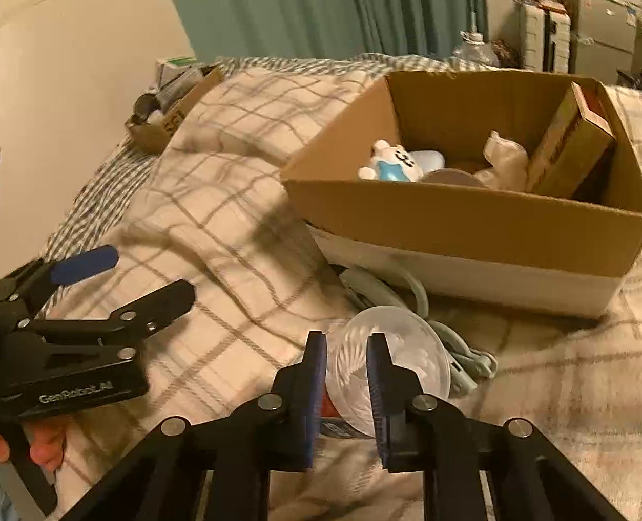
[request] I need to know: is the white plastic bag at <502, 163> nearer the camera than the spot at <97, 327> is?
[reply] no
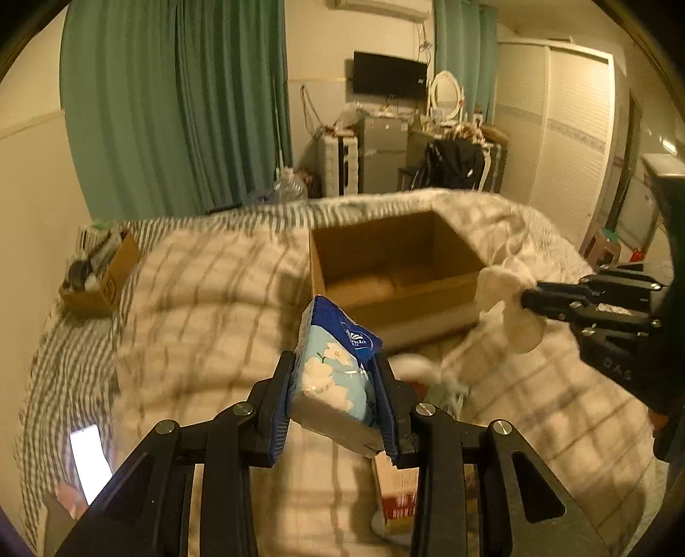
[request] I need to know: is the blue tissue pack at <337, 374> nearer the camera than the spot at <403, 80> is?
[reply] yes
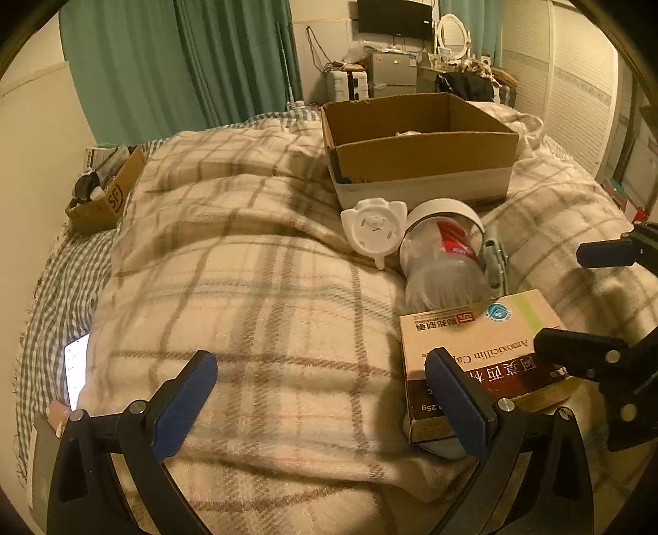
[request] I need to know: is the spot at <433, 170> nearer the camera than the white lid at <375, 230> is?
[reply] no
